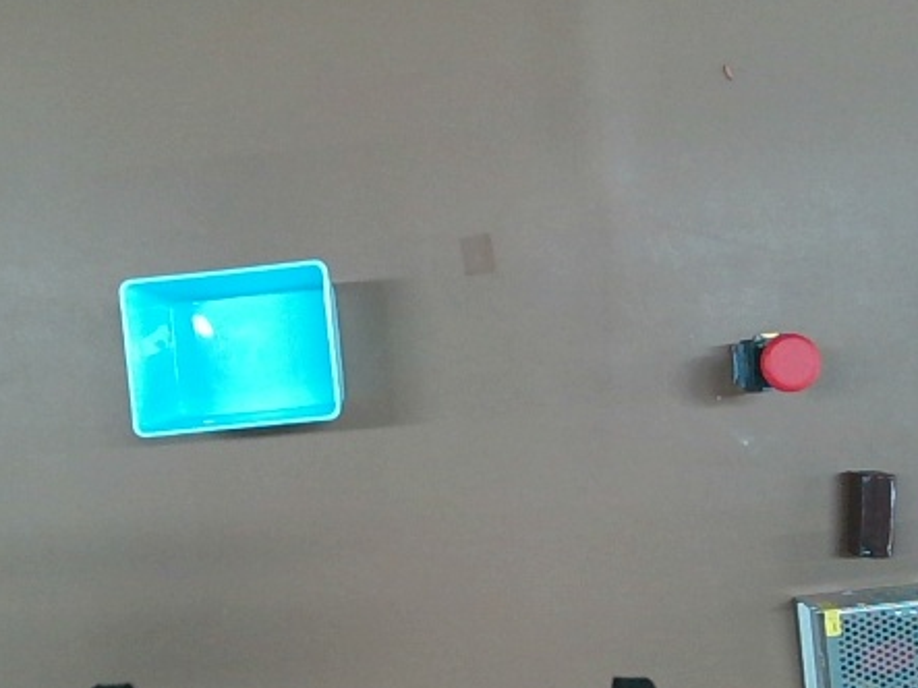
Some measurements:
Quick one: is the red cap at pixel x=788, y=361 under 70 mm wide? Return JSON.
Answer:
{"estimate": true}
Find the depth of the red cap at pixel x=788, y=361. Measure in millimetres. Roughly is fine. Return JSON.
Answer:
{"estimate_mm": 527}
